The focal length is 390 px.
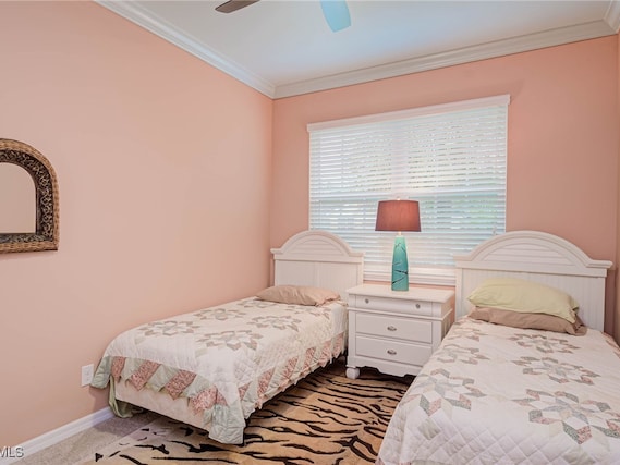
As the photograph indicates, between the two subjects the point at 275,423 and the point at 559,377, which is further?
the point at 275,423

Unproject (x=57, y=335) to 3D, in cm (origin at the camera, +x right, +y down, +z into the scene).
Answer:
(-143, 59, 214)

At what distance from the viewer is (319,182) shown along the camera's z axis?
390 cm

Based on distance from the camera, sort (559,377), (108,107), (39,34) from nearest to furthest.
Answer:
(559,377)
(39,34)
(108,107)

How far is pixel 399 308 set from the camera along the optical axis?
297 cm

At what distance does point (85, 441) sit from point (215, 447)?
0.76 m

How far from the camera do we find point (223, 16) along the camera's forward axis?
8.68 feet

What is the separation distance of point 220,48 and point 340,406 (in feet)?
9.43

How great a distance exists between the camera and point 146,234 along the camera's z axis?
2.69 m

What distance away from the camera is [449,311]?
3044mm

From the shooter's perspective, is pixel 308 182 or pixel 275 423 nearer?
pixel 275 423

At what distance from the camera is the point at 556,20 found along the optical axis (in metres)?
2.77

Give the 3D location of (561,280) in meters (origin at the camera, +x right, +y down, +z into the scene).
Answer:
(1.80, 0.34, 2.85)

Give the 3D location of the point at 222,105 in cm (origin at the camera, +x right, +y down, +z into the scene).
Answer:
(-77, -112, 339)

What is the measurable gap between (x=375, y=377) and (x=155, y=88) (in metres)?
2.78

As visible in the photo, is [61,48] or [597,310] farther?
[597,310]

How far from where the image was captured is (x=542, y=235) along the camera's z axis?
2.92 m

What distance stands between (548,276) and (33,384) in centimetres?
337

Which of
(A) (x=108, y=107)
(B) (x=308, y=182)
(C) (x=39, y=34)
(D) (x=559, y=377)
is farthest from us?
(B) (x=308, y=182)

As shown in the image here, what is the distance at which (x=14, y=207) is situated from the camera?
76.3 inches

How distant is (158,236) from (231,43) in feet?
5.33

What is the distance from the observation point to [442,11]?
2.64 meters

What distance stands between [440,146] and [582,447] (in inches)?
99.7
